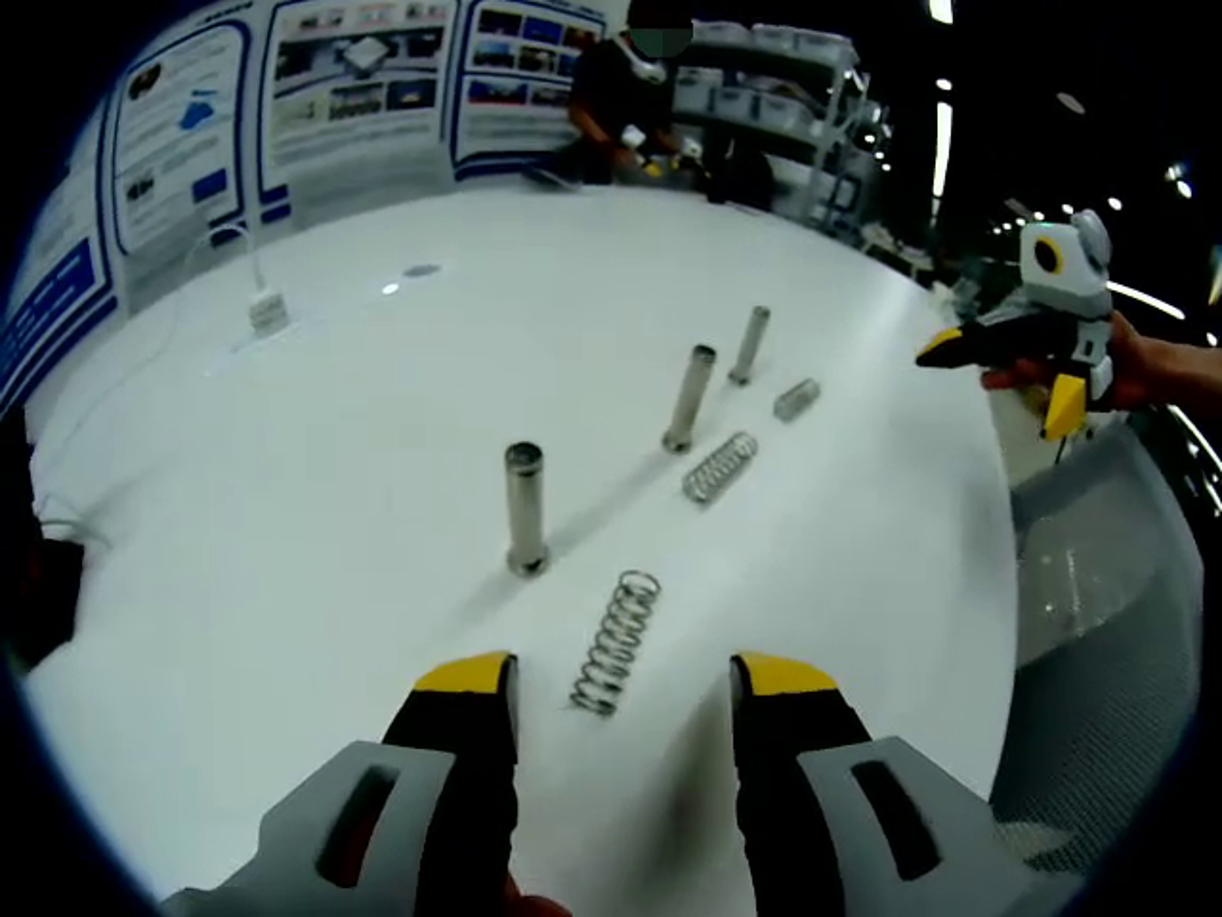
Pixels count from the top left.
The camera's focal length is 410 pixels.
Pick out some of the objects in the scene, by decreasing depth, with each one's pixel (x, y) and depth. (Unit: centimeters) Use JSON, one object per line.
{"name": "metal pin", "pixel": [758, 318], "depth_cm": 23.6}
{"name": "metal coil spring", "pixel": [709, 480], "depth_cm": 19.2}
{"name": "metal pin", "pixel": [695, 379], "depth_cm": 18.1}
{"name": "metal pin", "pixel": [527, 554], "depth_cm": 14.1}
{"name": "metal coil spring", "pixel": [606, 671], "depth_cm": 12.8}

